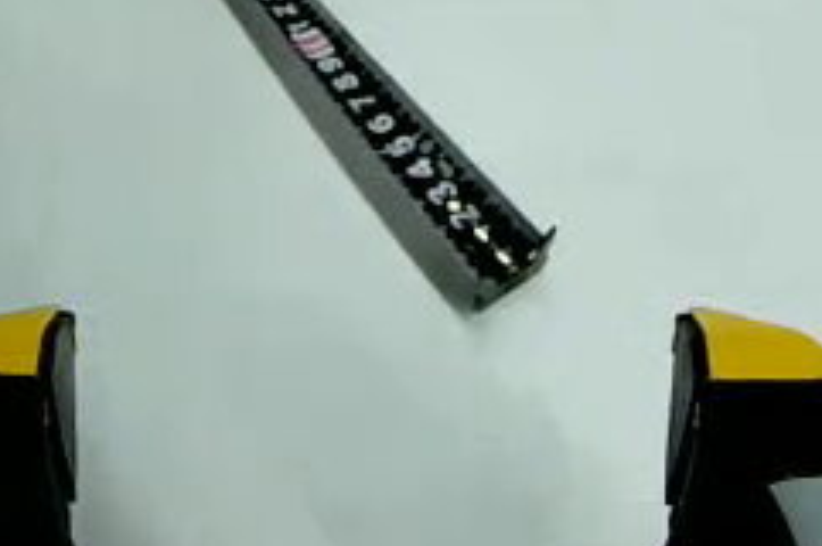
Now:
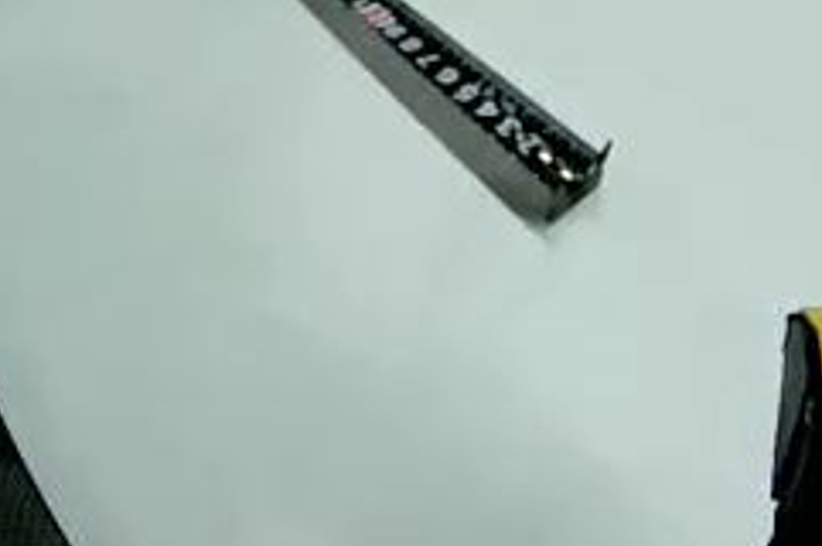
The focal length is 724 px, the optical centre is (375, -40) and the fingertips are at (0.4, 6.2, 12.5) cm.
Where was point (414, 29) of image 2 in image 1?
[352, 62]
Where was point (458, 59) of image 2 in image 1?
[397, 104]
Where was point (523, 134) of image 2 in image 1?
[458, 204]
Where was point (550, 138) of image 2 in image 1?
[490, 211]
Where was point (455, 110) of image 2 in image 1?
[383, 168]
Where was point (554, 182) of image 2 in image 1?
[485, 267]
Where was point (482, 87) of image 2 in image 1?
[419, 140]
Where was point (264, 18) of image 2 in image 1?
[202, 30]
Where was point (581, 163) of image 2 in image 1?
[522, 244]
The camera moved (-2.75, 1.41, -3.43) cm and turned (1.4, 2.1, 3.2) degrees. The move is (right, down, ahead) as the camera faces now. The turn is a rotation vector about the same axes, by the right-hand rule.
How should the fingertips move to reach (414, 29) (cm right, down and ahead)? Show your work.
Match in image 1: (352, 62)
Lens distortion: small
Without the rotation = (352, 62) rotated by (-1.4, -2.1, -3.2) degrees = (332, 82)
Shift in x = 332 - 414 = -82 px
Pixels from centre = 332 - 375 = -43 px
Depth = (focal length * move right - pixels from centre * move ahead) / shift = (724 * (-2.75) - (-43) * (-3.43)) / (-82) = (-1991 - 147.49) / (-82) = -2138.49 / (-82) = 26.1 cm
Right of the camera = (x - centre x) * depth / focal length = (414 - 375) * 26.1 / 724 = 1.4 cm
Down from the camera = (y - centre y) * depth / focal length = (29 - (-40)) * 26.1 / 724 = 2.5 cm
Offset = (right, down, depth) - fingertips = (1.4, 2.5, 26.1) - (0.4, 6.2, 12.5) = (1.0, -3.7, 13.6) cm
Between the fingers? no
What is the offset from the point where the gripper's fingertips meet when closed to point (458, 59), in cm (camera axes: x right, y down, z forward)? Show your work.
Match in image 1: (397, 104)
Lens distortion: small
Without the rotation = (397, 104) rotated by (-1.4, -2.1, -3.2) degrees = (379, 122)
Shift in x = 379 - 458 = -79 px
Pixels from centre = 379 - 375 = 4 px
Depth = (focal length * move right - pixels from centre * move ahead) / shift = (724 * (-2.75) - 4 * (-3.43)) / (-79) = (-1991 - (-13.72)) / (-79) = -1977.28 / (-79) = 25.0 cm
Right of the camera = (x - centre x) * depth / focal length = (458 - 375) * 25.0 / 724 = 2.9 cm
Down from the camera = (y - centre y) * depth / focal length = (59 - (-40)) * 25.0 / 724 = 3.4 cm
Offset = (right, down, depth) - fingertips = (2.9, 3.4, 25.0) - (0.4, 6.2, 12.5) = (2.5, -2.8, 12.5) cm
Between the fingers? no
